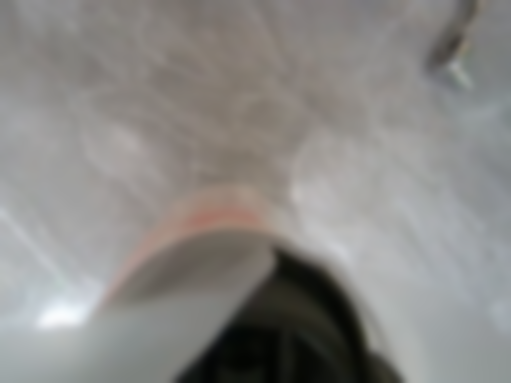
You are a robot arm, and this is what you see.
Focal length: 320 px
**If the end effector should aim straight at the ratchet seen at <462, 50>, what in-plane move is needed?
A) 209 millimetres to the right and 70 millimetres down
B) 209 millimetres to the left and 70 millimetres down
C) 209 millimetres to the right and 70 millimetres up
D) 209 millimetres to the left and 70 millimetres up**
C

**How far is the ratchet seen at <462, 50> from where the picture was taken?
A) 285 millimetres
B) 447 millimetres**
A

